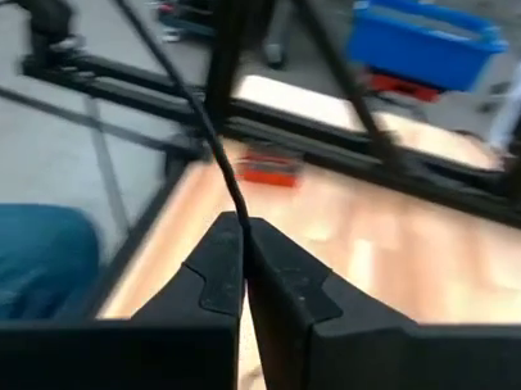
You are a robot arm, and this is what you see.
In camera coordinates, the red bit holder at column 270, row 166 has a depth of 45.7cm.
The real-world width of the red bit holder at column 270, row 166 is close to 6.8cm.
